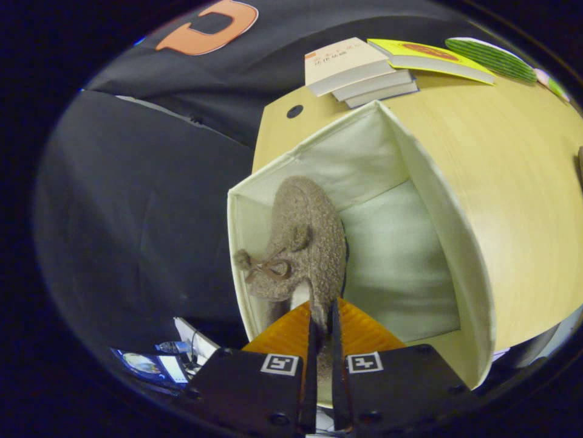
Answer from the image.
How far away from the viewer does point (265, 185) sit? In cm, please. -> 23.1
How far away from the viewer does point (455, 166) sit? In cm, please. -> 20.5
How far away from the viewer does point (211, 318) sit? In cm, please. -> 75.0
How far away from the viewer does point (412, 209) sit? In cm, please. -> 23.8
How far away from the viewer does point (397, 304) sit? In cm, please. -> 21.3
How far away from the viewer does point (456, 114) sit? In cm, please. -> 20.7
What's the depth to point (197, 305)? In cm, please. -> 71.0
distance from point (397, 304) to point (265, 185)? In cm, please. -> 24.9
